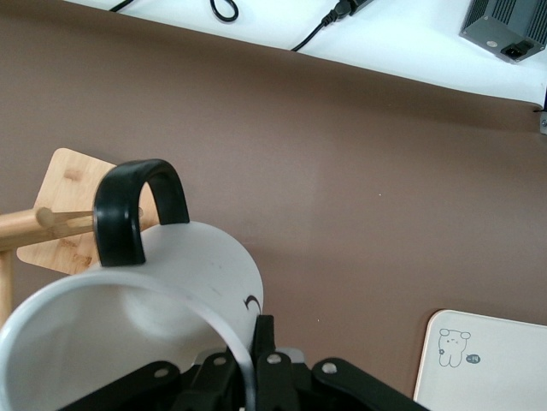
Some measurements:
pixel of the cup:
(171, 291)
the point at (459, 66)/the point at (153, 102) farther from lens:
the point at (459, 66)
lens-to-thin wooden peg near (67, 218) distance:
30.1 centimeters
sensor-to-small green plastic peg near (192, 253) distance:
not visible
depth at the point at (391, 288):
53.5 centimeters
